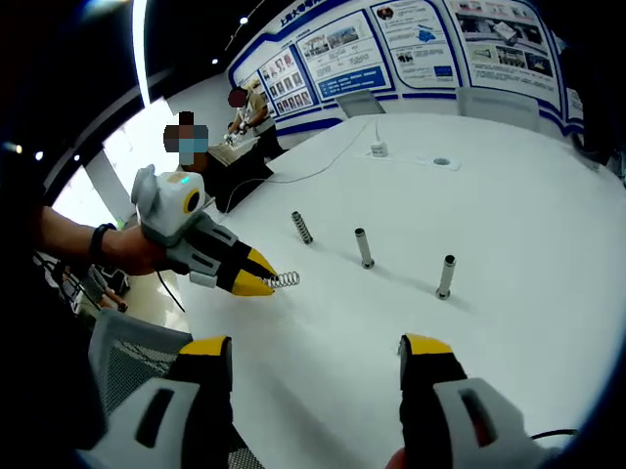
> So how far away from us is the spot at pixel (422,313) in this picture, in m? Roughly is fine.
0.19 m
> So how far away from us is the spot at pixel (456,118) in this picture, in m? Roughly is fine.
0.62 m
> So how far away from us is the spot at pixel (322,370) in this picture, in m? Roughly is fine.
0.18 m
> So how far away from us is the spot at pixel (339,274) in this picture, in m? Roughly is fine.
0.27 m
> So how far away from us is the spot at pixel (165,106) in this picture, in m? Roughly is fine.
2.69 m
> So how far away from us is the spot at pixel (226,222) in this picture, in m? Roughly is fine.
0.53 m
